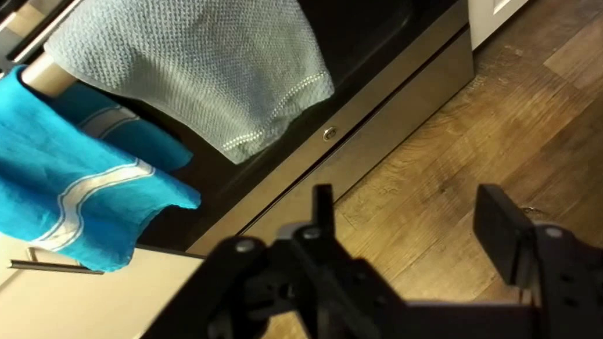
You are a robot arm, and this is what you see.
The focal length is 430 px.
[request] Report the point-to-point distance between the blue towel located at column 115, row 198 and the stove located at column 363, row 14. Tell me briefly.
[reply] Approximately 46.2 cm.
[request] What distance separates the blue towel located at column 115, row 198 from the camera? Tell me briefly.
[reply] Around 57.7 cm.
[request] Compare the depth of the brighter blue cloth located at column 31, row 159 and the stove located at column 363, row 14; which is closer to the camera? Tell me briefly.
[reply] The brighter blue cloth, it seems.
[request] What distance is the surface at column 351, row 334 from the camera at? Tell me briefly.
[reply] 8.5 cm from the camera.
